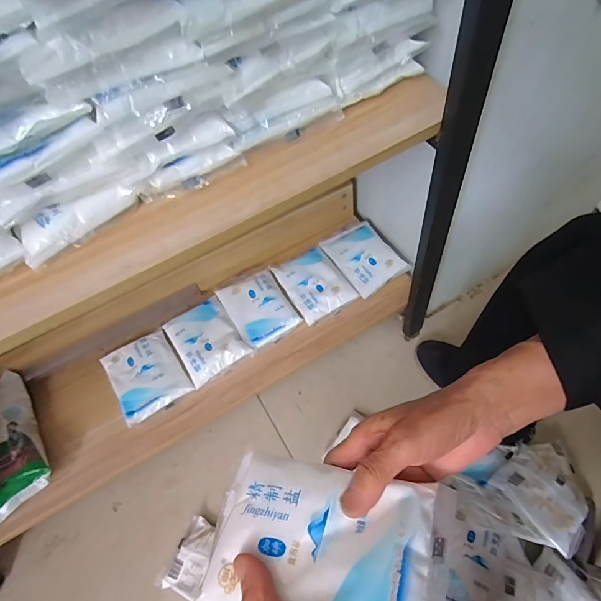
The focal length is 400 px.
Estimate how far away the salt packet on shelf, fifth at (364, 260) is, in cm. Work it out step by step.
Endpoints: (342, 231), (386, 283)
Actual size: about 13.5 cm
Size in pixels = sqrt((386 - 342)^2 + (283 - 231)^2) = 68 px
Distance from the camera = focal length * actual size / size in pixels = 400 * 13.5 / 68 = 79.4 cm
